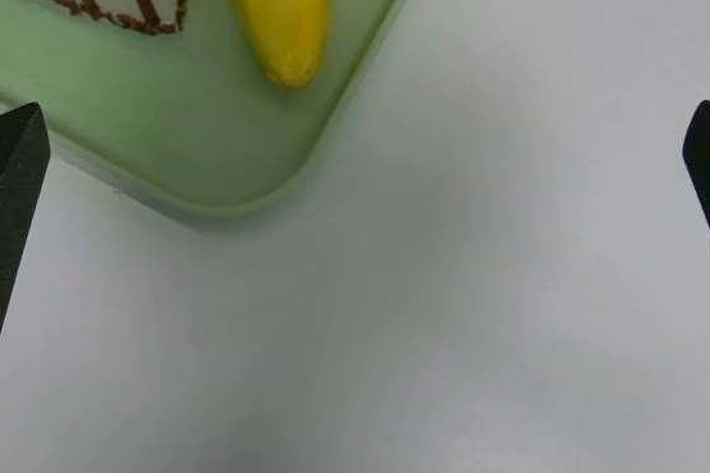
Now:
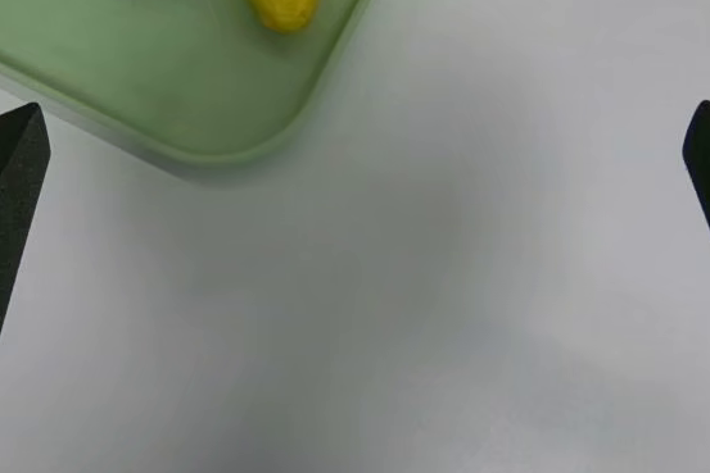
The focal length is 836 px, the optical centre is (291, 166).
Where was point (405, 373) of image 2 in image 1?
[397, 426]
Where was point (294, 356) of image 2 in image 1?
[289, 406]
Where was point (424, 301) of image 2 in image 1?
[418, 355]
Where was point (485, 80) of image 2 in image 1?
[484, 138]
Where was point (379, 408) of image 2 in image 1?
[371, 459]
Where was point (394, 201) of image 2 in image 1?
[392, 256]
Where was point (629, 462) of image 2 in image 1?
out of view
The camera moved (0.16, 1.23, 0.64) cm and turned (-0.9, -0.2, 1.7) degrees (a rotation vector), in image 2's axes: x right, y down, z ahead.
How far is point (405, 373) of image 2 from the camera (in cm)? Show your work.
In image 1: (397, 426)
Lens distortion: small
Corrected for the turn = (397, 426) rotated by (0.9, 0.2, -1.7) degrees = (407, 409)
Disparity in y = 409 - 373 = 36 px
Pixels from centre = 409 - 166 = 243 px
Depth = (focal length * move down - pixels from centre * move ahead) / disparity = (836 * 1.23 - 243 * 0.64) / 36 = (1028.28 - 155.52) / 36 = 872.76 / 36 = 24.2 cm
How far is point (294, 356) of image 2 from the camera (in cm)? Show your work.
In image 1: (289, 406)
Lens distortion: small
Corrected for the turn = (289, 406) rotated by (0.9, 0.2, -1.7) degrees = (299, 392)
Disparity in y = 392 - 356 = 36 px
Pixels from centre = 392 - 166 = 226 px
Depth = (focal length * move down - pixels from centre * move ahead) / disparity = (836 * 1.23 - 226 * 0.64) / 36 = (1028.28 - 144.64) / 36 = 883.64 / 36 = 24.5 cm
